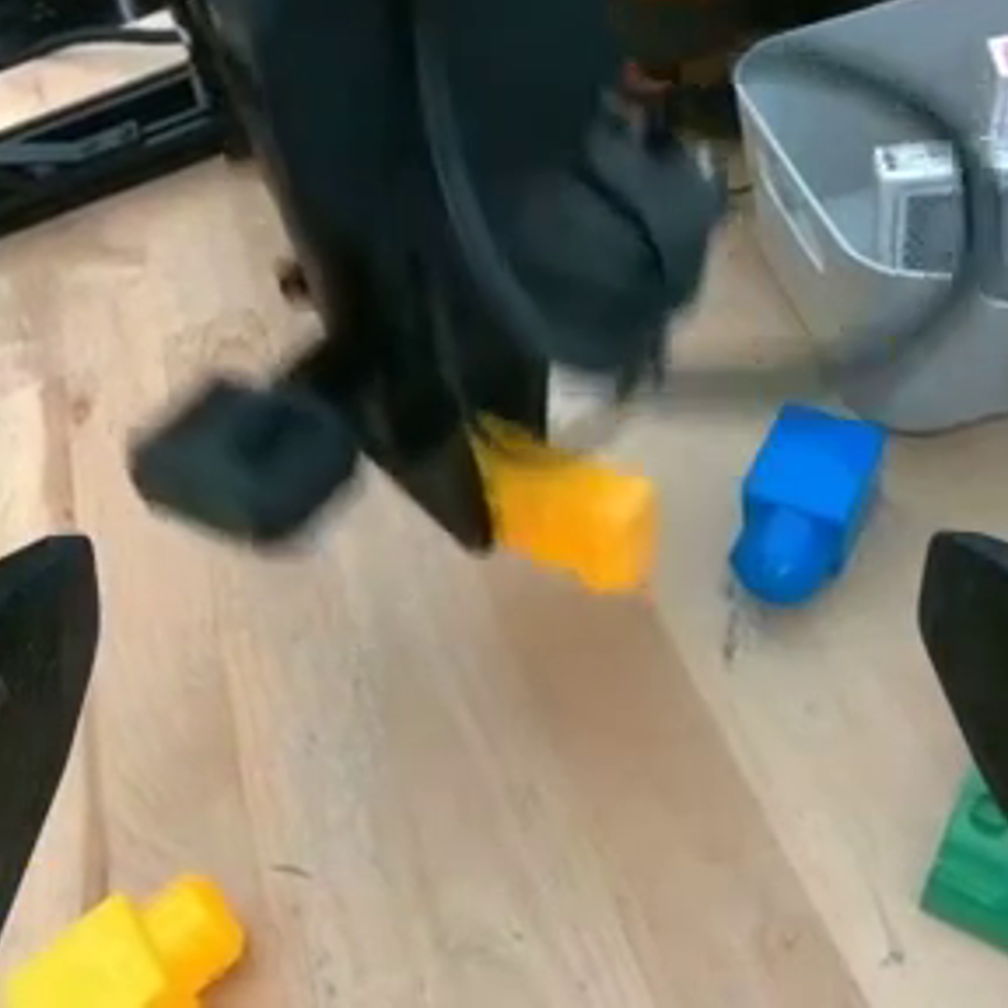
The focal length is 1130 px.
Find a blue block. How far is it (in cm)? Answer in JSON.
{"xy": [806, 484], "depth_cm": 33.7}
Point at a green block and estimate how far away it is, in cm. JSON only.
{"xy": [988, 897], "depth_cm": 26.8}
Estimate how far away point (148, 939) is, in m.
0.30
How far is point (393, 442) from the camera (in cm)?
28.4
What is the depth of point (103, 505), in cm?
44.7
